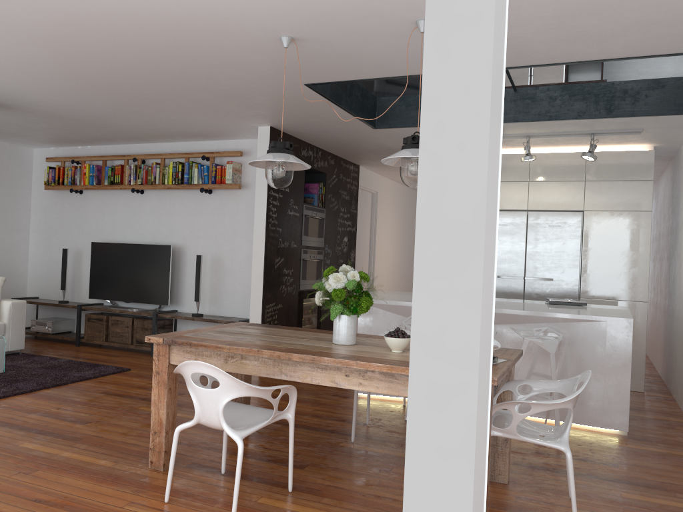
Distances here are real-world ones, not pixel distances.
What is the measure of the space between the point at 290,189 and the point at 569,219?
2987mm

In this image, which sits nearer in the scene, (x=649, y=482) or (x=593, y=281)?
(x=649, y=482)

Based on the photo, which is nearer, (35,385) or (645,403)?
(35,385)

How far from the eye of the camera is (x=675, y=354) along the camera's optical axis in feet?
19.1

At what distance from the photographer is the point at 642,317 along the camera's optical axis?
5.95m

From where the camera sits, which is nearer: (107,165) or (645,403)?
(645,403)

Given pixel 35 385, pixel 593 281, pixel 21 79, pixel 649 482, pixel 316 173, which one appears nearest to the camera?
pixel 649 482

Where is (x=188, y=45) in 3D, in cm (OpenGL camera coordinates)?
(-96, 133, -371)

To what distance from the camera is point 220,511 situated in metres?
2.78

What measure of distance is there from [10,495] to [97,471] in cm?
45

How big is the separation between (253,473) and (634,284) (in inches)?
177

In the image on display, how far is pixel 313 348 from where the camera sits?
3.09m

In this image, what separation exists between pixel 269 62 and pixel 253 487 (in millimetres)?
2663

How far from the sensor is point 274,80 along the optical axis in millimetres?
4382

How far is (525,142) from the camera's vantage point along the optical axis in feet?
20.2

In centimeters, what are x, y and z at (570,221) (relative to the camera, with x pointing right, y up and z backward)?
(242, 37, -625)

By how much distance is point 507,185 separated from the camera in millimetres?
6502

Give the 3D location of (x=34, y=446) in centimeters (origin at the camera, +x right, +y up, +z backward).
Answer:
(-184, -114, -355)

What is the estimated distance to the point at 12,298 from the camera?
7.58 meters

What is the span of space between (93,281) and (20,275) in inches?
54.5

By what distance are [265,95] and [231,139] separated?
6.63ft

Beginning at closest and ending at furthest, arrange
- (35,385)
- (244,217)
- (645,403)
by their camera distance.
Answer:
(35,385)
(645,403)
(244,217)

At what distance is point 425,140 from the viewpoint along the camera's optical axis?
0.75 m
